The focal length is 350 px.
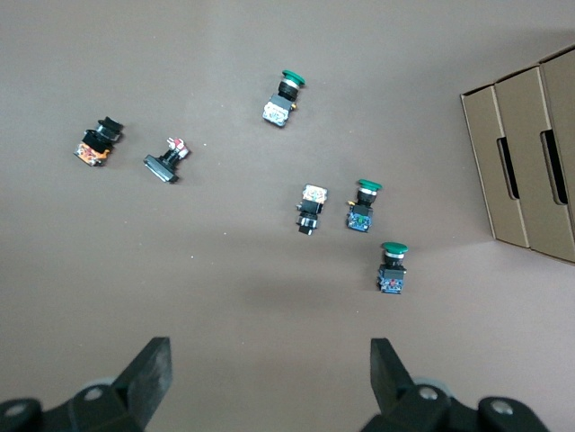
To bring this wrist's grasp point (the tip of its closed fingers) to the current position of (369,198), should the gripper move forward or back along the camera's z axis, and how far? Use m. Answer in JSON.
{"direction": "forward", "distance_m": 0.374}

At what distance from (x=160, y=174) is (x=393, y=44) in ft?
1.336

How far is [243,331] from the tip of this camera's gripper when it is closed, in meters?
0.448

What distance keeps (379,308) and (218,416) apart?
1.113 feet

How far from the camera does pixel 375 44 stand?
0.531 meters

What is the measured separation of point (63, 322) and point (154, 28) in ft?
1.649

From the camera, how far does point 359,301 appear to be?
1.905ft

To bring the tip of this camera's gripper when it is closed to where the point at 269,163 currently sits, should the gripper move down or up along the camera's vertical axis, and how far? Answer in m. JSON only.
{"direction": "up", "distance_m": 0.145}

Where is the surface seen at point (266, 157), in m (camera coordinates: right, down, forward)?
(-0.037, -0.095, 0.551)

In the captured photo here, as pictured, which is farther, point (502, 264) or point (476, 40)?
point (502, 264)

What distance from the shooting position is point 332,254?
57.1 centimetres

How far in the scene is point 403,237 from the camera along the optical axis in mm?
567

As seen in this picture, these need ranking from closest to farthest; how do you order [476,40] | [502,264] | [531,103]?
1. [531,103]
2. [476,40]
3. [502,264]

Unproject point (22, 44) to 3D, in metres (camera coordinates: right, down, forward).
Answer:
(-0.410, -0.264, 0.528)

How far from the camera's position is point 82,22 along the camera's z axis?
1.721ft

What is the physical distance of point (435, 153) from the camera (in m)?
0.551

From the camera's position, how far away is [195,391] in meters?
0.600

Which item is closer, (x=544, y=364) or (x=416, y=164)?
(x=416, y=164)

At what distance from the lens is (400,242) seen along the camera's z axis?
22.37 inches

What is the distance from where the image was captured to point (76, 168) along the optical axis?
0.551 meters

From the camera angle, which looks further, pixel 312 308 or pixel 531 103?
pixel 312 308

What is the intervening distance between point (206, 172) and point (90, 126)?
0.641 feet

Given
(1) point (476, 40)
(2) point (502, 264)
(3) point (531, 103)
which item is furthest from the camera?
(2) point (502, 264)

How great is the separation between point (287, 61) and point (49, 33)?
0.366 m

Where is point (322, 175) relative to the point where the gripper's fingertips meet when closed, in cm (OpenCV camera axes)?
(6.4, -12.6, 39.1)

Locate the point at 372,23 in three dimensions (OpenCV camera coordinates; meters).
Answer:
(0.126, -0.296, 0.527)

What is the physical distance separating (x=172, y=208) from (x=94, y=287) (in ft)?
0.625
